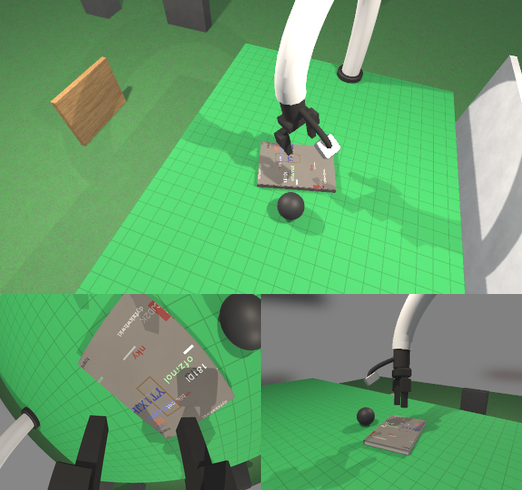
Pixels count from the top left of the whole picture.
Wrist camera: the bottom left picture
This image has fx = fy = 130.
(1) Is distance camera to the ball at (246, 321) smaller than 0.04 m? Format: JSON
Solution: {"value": false}
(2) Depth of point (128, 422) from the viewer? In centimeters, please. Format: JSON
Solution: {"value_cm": 25.1}
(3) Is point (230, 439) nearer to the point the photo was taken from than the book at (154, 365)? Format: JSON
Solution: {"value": false}
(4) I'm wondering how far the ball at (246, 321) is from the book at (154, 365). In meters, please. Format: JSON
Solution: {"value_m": 0.122}
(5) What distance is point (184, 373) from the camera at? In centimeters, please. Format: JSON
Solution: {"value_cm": 15.9}
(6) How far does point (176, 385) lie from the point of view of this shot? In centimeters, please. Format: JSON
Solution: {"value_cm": 17.1}
